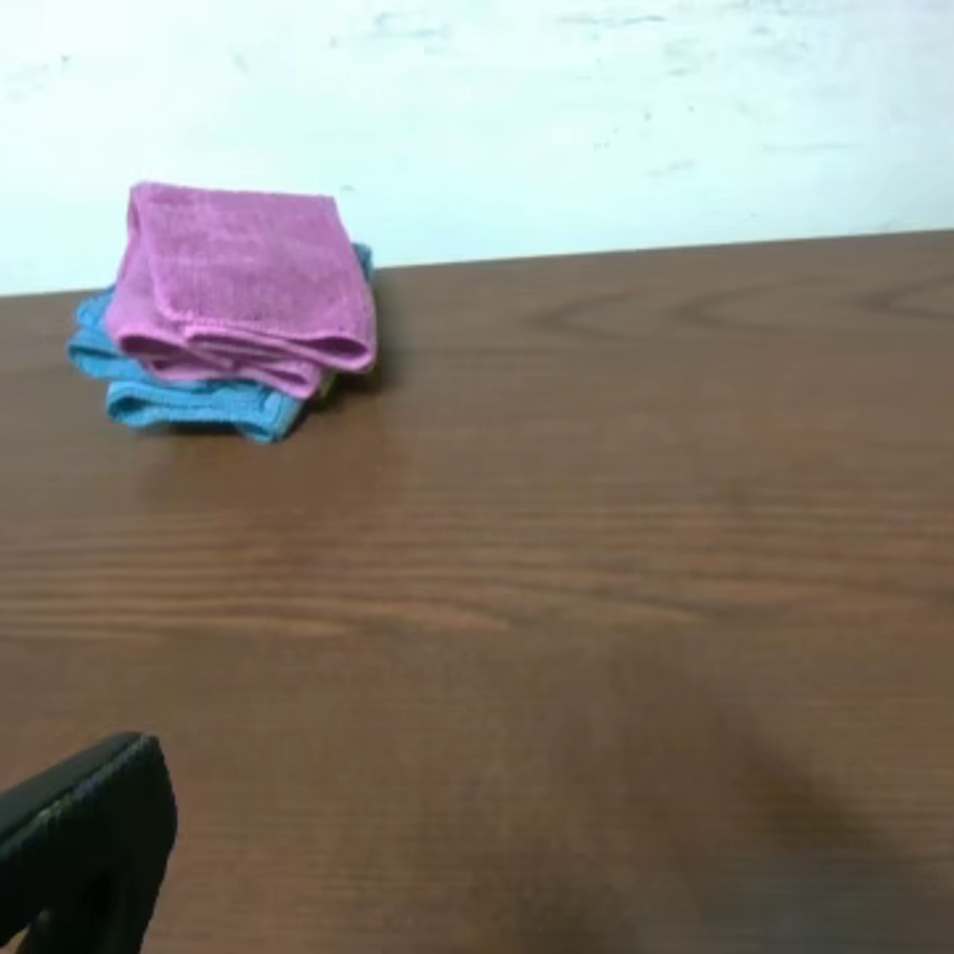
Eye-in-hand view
**Forward distance along the tool axis, fingertips to the blue cloth at pixel (x=147, y=401)?**
33.7 cm

**sideways offset the purple cloth at pixel (x=242, y=303) vs gripper**
left by 15.3 cm

**Report the depth value at the purple cloth at pixel (x=242, y=303).**
41.8 cm

**Relative to the hand, does the blue cloth at pixel (x=147, y=401) fall on the left or right?**
left

